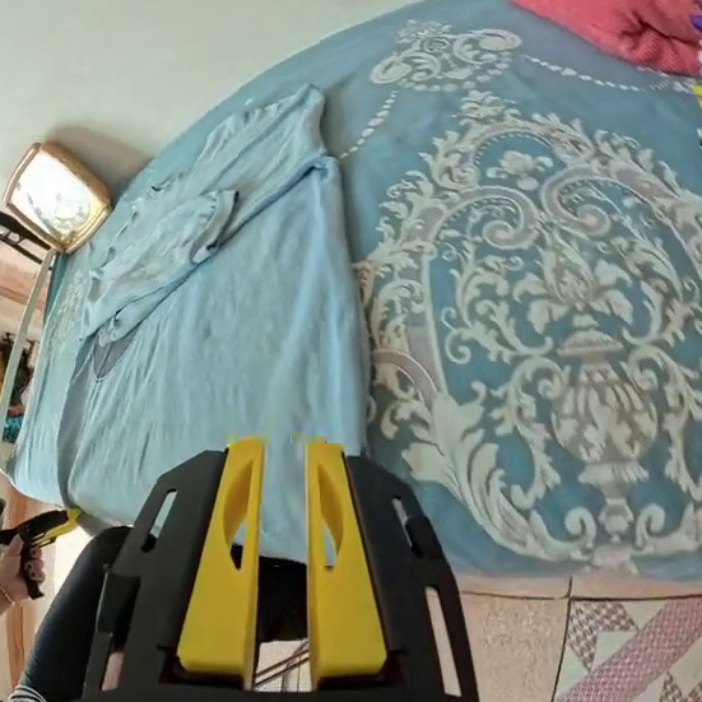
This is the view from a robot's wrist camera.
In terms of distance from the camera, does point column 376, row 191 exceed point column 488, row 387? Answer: yes
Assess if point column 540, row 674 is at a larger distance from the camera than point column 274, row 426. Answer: yes
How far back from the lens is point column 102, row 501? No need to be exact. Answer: 44 cm.
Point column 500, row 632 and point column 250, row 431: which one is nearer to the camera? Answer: Point column 250, row 431 is nearer.
